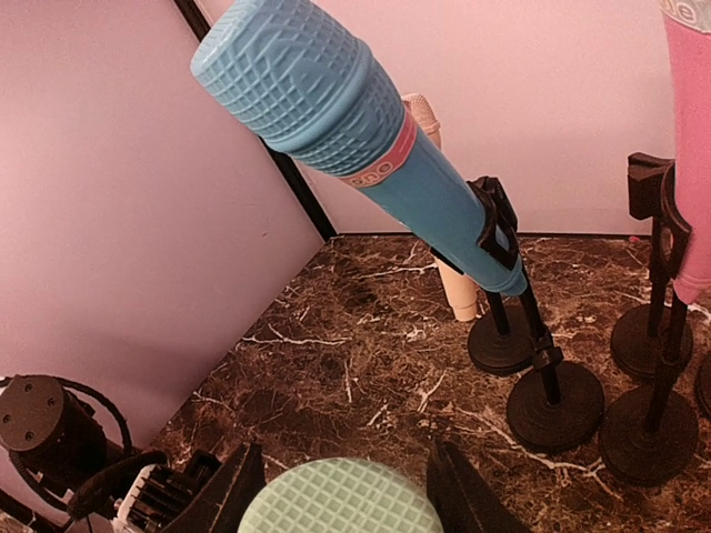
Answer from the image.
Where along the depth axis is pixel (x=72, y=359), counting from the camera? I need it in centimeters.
59.2 cm.

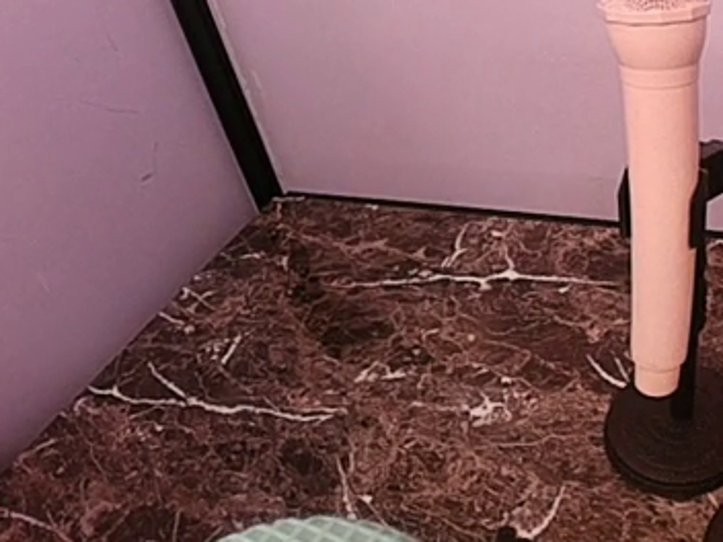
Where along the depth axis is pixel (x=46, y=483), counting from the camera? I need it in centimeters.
58.9 cm.

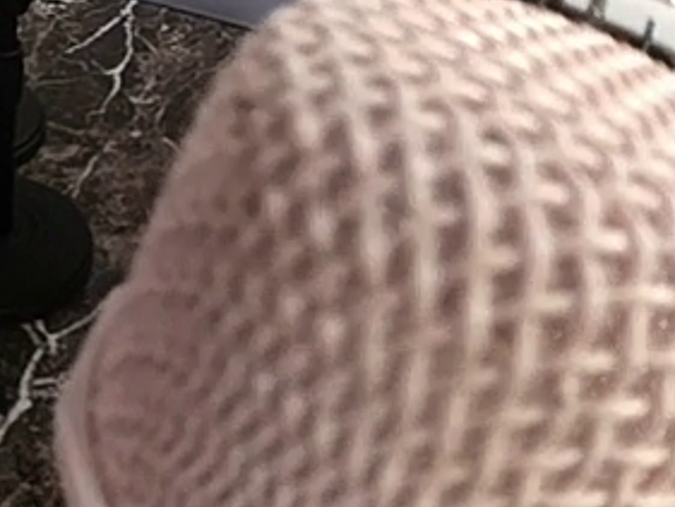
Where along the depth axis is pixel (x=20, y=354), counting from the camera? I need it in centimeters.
41.7 cm.

